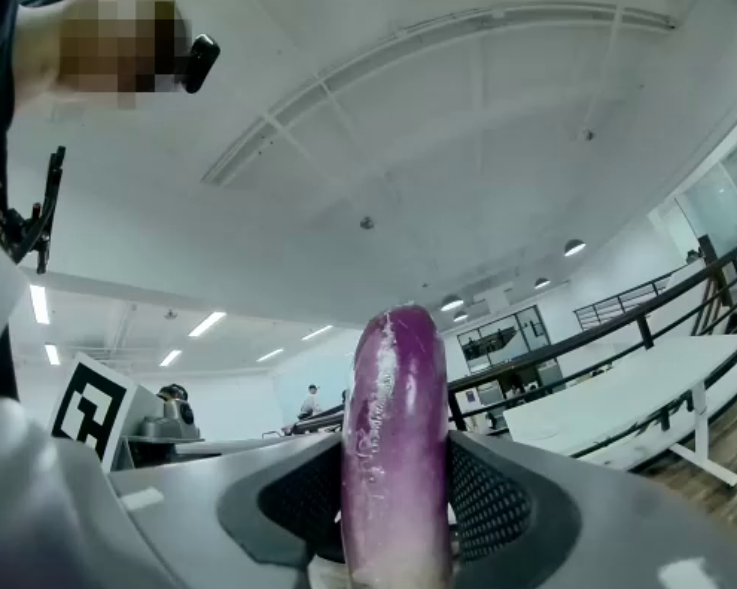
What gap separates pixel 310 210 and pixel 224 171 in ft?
3.644

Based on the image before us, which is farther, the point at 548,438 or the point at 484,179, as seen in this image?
the point at 484,179

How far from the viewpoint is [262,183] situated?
231.1 cm

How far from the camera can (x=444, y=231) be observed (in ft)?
13.335

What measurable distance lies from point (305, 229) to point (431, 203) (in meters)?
1.940

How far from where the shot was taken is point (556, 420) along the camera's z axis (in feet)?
2.213

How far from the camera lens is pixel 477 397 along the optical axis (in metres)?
7.354

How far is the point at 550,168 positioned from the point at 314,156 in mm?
3923

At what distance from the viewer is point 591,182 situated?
3230 millimetres

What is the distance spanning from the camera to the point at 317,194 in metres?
2.685

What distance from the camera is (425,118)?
2.228 meters

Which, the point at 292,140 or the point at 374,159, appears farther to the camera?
the point at 374,159

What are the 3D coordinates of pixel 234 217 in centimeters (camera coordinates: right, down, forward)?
(-156.6, -91.2, 247.3)

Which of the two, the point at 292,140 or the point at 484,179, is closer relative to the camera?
the point at 292,140

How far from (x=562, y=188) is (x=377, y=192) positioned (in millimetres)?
3900

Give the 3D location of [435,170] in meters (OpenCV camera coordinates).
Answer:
(0.884, -1.771, 2.917)

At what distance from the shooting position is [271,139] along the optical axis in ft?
6.335
